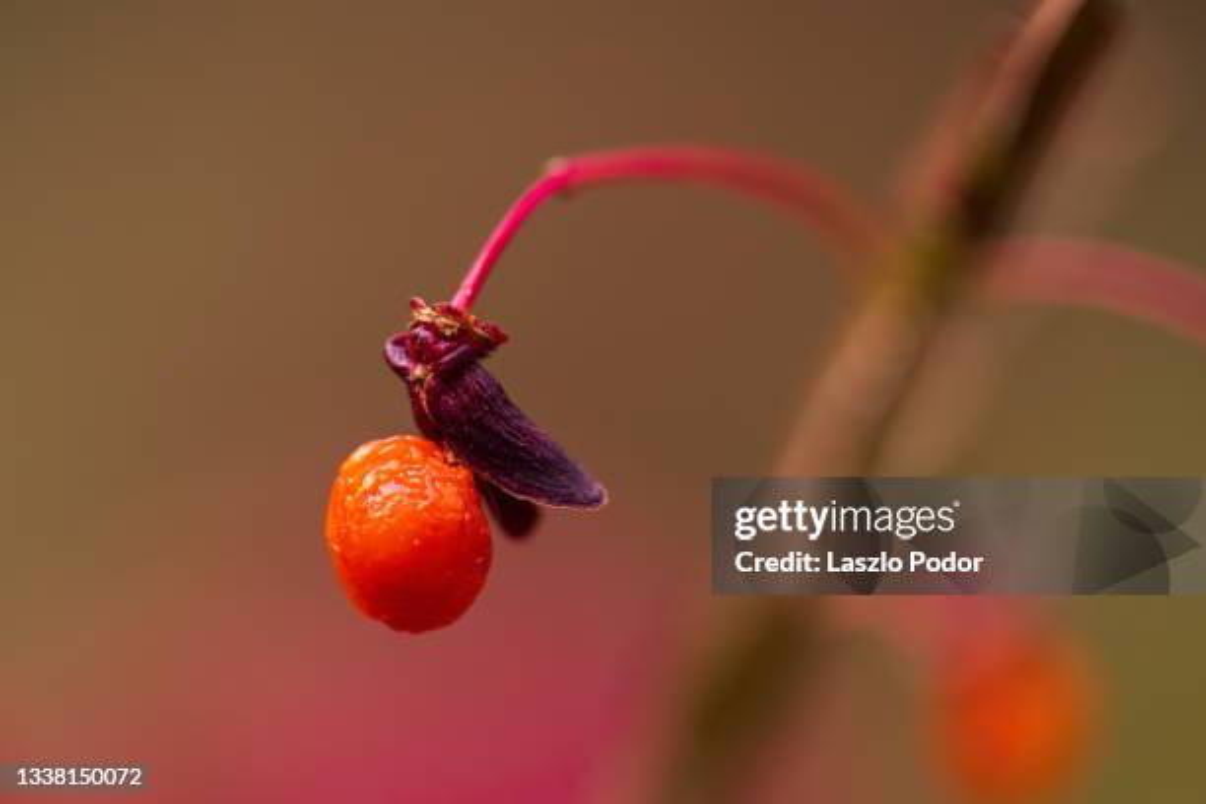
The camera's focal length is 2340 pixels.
The dried purple husk has a depth from the camera of 3.0 inches.
The distance from the camera to the orange-red berry at column 408, row 533 is 2.9 inches.
The straight-line distance between the pink stem at column 692, row 170 and the dried purple husk at column 483, row 416 is 0.8 inches.
The distance between the camera and the pink stem at column 692, row 170 comes out to 3.6 inches.
